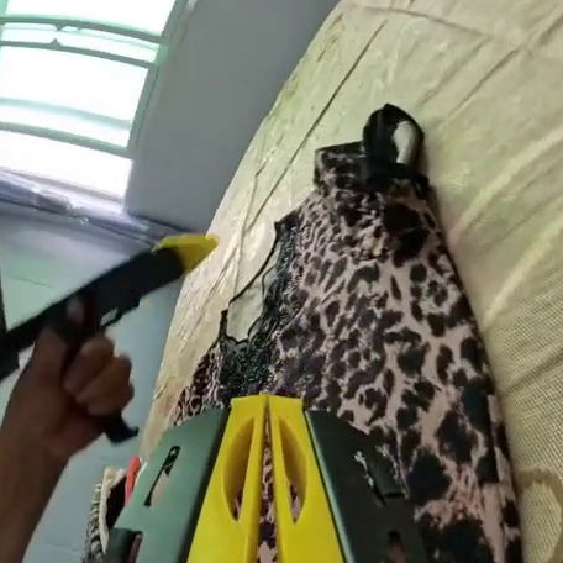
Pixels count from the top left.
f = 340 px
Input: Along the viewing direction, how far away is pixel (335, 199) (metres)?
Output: The camera is 0.399 m from pixel (335, 199).
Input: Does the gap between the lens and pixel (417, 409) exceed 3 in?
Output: yes
